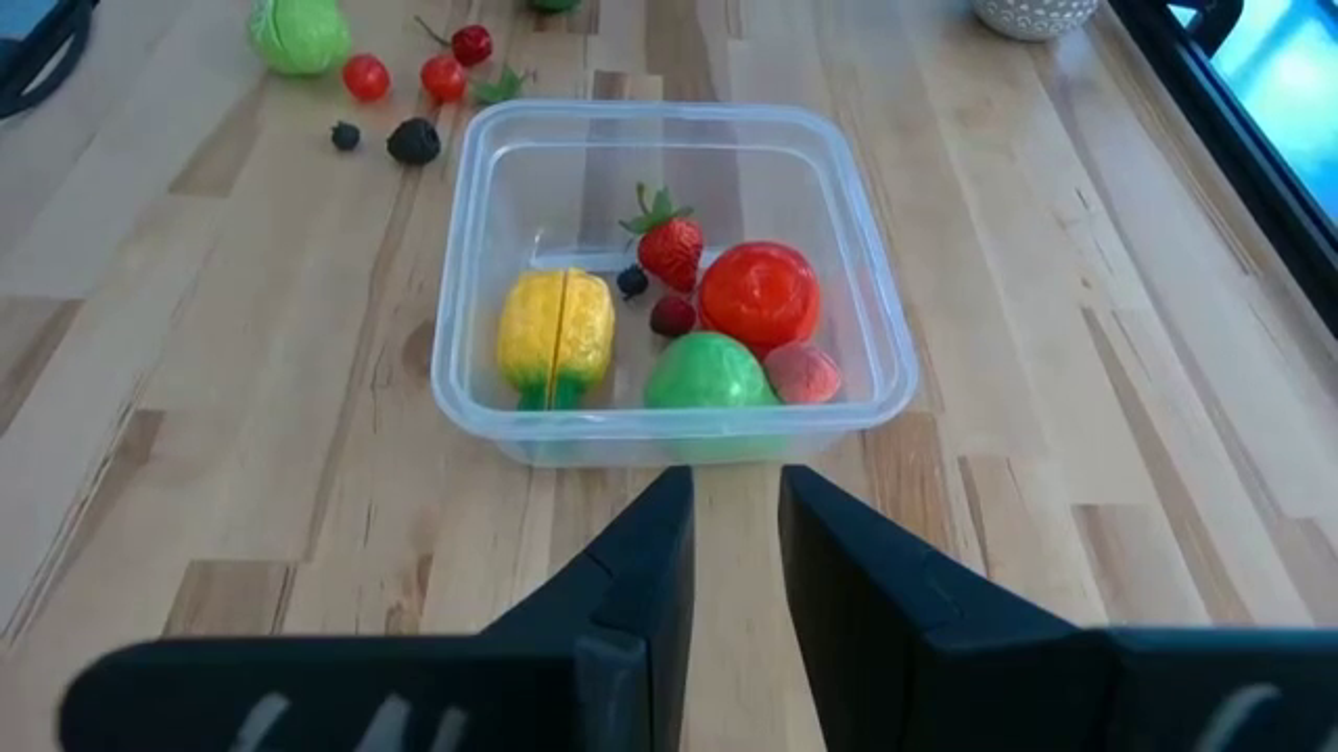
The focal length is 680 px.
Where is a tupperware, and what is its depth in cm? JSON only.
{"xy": [749, 159], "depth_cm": 32.1}
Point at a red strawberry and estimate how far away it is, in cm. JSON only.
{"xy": [672, 243], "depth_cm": 30.8}
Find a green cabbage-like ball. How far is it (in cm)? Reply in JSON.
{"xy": [323, 49], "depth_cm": 37.1}
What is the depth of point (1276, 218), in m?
0.40
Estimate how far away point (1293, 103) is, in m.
0.46
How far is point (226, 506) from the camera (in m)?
0.25
